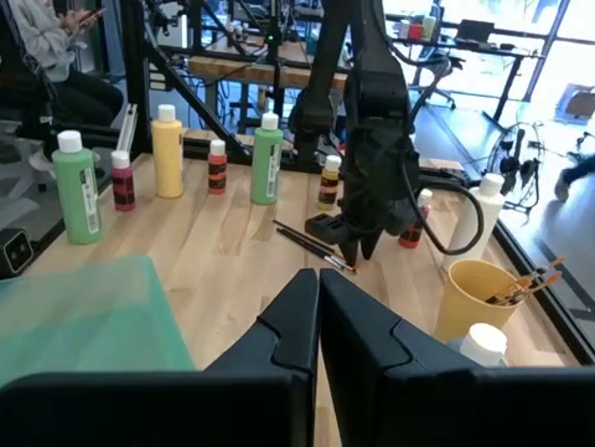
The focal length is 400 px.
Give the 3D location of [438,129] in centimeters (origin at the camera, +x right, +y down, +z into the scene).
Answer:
(133.1, -88.8, 384.8)

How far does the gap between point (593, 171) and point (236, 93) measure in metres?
2.819

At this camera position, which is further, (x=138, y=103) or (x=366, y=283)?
(x=138, y=103)

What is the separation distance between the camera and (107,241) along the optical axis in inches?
23.56

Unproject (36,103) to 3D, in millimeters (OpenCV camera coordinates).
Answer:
(-559, -256, 841)

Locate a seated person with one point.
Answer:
(40,39)

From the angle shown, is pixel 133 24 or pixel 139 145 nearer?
pixel 133 24

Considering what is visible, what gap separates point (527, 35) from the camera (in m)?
3.854

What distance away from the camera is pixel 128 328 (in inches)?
18.22

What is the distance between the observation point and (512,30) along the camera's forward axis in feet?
12.558

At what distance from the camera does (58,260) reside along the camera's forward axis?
1.803 feet

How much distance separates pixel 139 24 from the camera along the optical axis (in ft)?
2.421

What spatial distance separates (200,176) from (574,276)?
2160 millimetres

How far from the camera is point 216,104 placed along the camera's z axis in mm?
1894

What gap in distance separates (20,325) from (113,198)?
0.311 metres

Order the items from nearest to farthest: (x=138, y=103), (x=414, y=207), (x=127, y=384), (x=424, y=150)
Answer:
(x=127, y=384) < (x=414, y=207) < (x=138, y=103) < (x=424, y=150)

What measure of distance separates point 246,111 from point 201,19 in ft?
3.516

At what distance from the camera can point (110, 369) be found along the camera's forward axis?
0.416 meters
